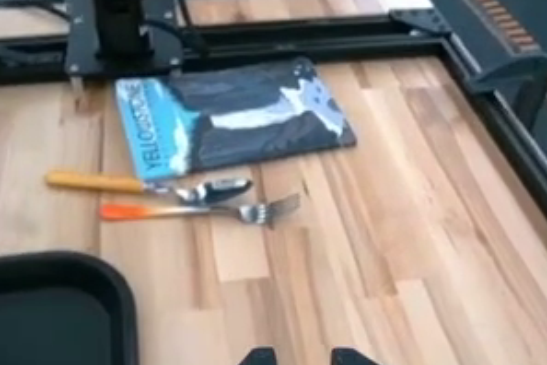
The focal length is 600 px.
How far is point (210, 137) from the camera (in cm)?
59.3
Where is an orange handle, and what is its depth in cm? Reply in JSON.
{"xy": [59, 179], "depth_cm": 54.9}
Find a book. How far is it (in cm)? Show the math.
Pixel: (247, 115)
Edge pixels: (125, 132), (333, 97)
Size in pixels = √((333 − 125)² + (132 − 97)²) = 211 px
True size ≈ 22.2 cm
Depth = focal length × true size / size in pixels = 600 × 22.2 / 211 = 63.1 cm
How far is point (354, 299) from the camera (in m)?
0.469
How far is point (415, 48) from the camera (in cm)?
71.0
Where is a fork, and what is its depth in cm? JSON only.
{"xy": [255, 214], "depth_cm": 52.7}
